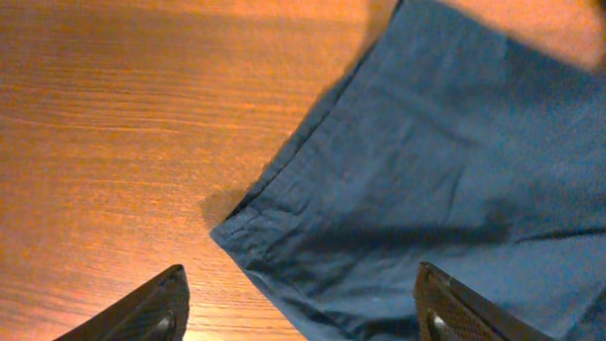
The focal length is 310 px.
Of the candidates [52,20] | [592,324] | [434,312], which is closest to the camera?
[434,312]

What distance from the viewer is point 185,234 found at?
0.257 meters

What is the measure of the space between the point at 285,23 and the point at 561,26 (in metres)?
0.233

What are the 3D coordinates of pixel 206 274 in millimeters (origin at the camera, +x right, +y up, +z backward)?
(-81, -85, -255)

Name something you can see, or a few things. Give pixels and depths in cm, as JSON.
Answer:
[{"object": "shorts", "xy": [284, 247], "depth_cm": 25.4}]

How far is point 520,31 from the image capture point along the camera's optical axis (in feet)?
0.844

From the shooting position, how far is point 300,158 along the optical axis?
257 mm

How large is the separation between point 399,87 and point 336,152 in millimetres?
76

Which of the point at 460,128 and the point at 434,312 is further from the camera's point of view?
the point at 460,128

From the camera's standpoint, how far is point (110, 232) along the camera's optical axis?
0.847 ft

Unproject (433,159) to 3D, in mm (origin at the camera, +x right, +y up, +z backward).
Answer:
(107, 10, -255)

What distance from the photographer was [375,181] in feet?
0.837

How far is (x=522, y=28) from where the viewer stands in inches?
10.14

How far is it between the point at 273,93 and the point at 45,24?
212 millimetres

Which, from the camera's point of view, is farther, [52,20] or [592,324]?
[52,20]

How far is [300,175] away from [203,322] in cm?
14.6

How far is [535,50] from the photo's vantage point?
0.256 metres

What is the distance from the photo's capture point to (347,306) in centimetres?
25.0
